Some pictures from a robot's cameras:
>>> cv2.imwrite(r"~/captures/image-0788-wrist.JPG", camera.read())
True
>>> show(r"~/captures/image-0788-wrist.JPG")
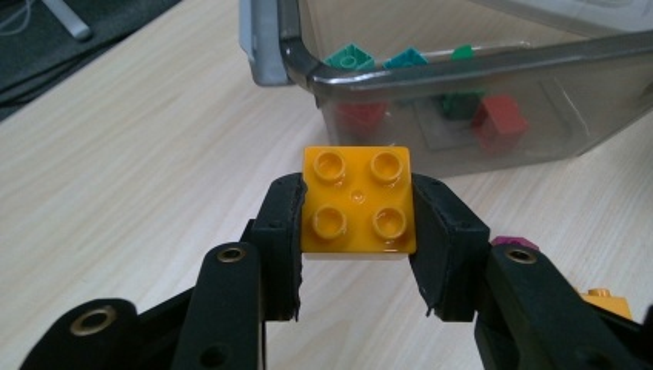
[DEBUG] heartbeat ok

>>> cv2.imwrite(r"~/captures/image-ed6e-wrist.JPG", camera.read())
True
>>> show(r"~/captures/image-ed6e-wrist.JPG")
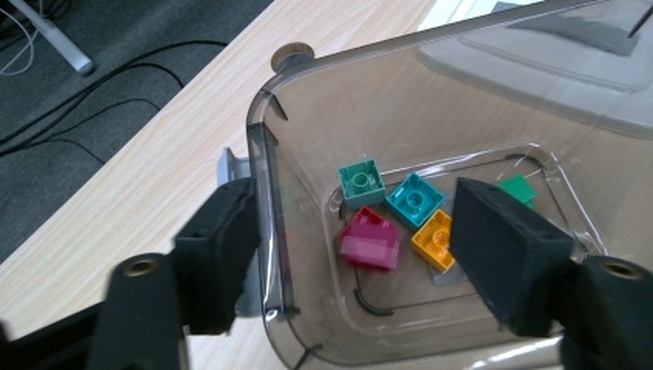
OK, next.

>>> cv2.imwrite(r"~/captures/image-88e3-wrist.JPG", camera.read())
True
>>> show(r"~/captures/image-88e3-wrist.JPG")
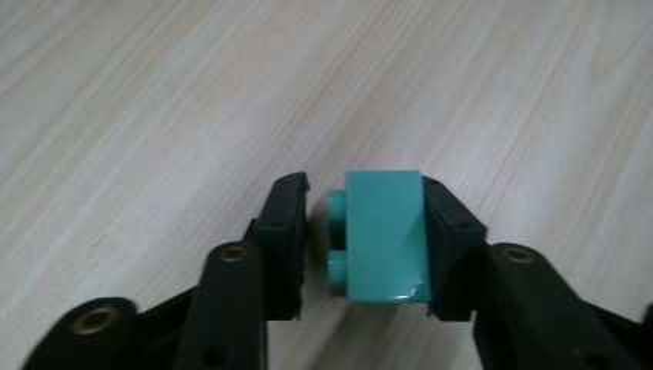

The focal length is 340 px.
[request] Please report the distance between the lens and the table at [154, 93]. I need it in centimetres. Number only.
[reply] 12.8
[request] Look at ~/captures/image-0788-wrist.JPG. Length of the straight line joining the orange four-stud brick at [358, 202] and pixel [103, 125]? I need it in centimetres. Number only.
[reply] 30.7
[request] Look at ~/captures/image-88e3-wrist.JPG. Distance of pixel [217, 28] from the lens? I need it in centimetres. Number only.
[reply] 13.6
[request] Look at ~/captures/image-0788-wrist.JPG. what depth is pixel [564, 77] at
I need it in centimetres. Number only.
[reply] 14.6
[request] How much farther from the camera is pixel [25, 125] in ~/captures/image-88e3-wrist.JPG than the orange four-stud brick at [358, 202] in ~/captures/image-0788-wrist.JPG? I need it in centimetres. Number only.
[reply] 3.0
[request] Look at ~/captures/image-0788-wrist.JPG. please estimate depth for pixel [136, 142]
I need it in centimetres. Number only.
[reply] 29.3
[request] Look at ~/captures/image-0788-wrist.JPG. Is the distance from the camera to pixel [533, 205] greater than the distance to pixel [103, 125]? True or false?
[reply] False.
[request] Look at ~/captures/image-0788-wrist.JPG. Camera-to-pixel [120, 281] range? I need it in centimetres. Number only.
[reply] 23.7
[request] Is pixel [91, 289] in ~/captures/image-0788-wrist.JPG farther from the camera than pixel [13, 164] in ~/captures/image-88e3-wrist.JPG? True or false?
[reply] True.
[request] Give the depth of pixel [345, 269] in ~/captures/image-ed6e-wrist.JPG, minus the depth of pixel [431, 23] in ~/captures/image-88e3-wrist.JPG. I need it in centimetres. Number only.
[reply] 12.9
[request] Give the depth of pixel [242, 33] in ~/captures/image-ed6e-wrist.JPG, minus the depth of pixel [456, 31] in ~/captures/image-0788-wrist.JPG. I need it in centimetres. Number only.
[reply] 9.6
